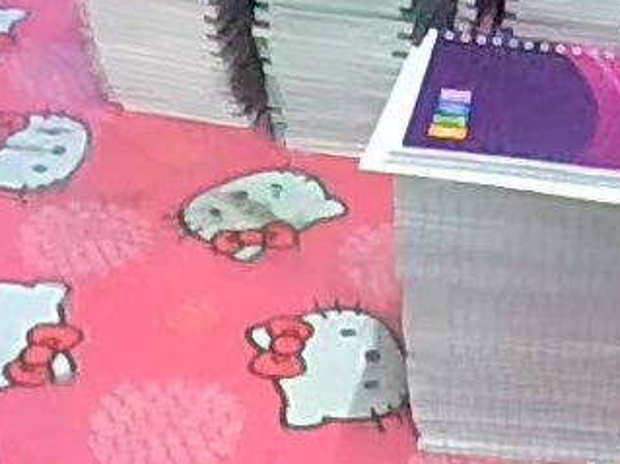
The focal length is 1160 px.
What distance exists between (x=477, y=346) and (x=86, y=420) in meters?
0.192

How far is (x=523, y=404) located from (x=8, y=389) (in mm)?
244

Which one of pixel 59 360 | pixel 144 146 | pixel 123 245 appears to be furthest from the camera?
pixel 144 146

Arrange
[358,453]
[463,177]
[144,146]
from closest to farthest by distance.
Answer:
[463,177], [358,453], [144,146]

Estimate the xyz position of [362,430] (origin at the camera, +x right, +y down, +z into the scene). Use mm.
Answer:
(24, 91, 530)

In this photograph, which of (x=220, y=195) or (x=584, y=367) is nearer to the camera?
(x=584, y=367)

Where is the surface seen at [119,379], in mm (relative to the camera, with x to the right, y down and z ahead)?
(-89, 71, 568)

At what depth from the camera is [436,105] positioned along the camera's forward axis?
42.6cm

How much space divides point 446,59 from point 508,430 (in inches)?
6.36

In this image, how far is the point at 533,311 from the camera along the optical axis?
0.443 metres

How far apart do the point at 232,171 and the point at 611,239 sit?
1.076 ft

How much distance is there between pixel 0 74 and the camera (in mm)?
797

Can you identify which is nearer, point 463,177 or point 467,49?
point 463,177

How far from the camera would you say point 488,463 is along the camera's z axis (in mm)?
510

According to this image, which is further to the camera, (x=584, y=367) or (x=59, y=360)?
(x=59, y=360)

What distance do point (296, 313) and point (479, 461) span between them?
134mm

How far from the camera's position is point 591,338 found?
0.441 metres

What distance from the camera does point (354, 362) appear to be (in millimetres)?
565

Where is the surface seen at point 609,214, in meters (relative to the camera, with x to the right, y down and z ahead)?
(0.106, -0.007, 0.403)

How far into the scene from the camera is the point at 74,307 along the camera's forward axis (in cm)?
61.0

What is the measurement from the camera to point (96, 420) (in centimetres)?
54.7

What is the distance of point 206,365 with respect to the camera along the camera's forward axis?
57.2 cm

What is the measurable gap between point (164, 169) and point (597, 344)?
329 mm
